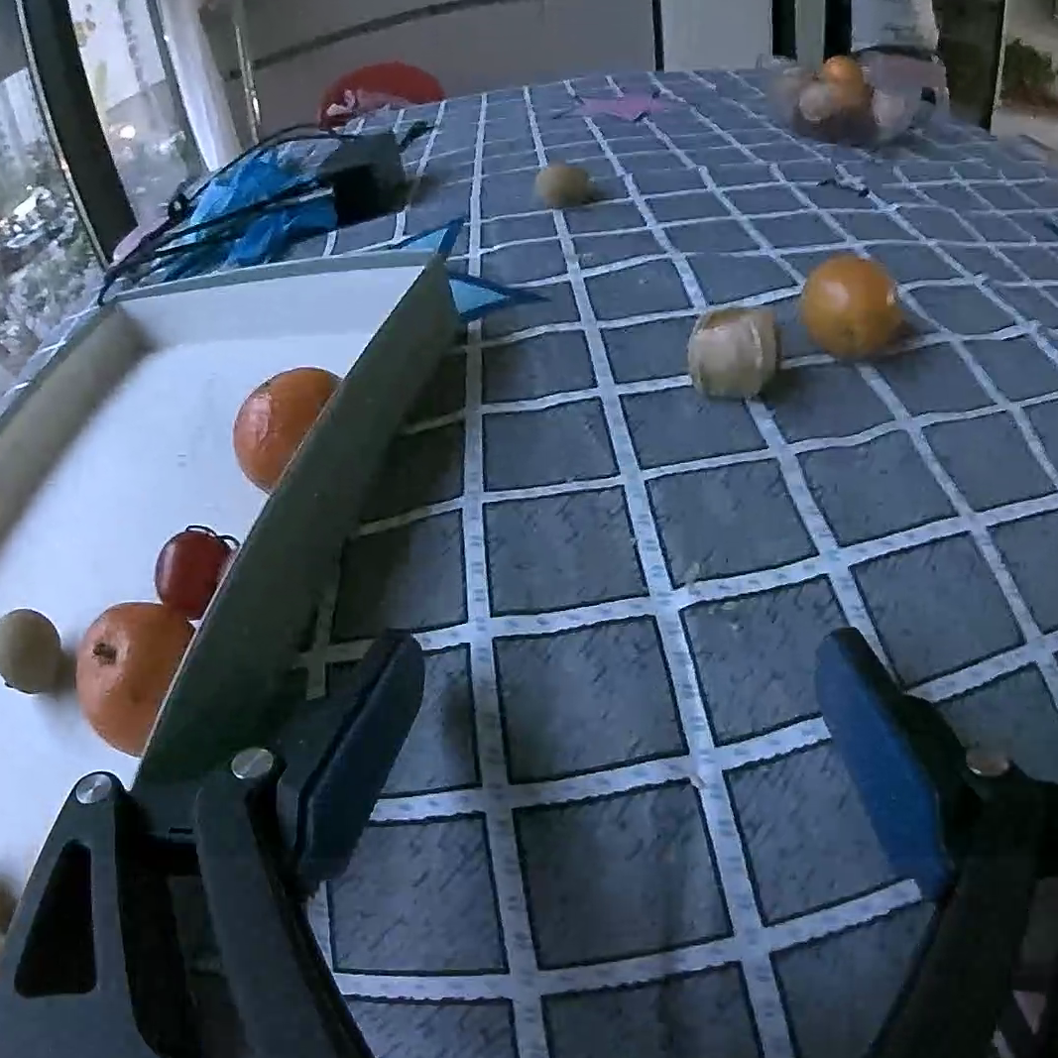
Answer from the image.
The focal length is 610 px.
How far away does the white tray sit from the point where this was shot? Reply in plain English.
The white tray sits about 13.6 cm away.
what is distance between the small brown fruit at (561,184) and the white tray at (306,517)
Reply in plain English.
22.2 cm or so.
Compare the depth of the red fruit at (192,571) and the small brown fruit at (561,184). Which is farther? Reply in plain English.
The small brown fruit is farther.
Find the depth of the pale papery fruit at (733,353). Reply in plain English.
Estimated at 17.0 cm.
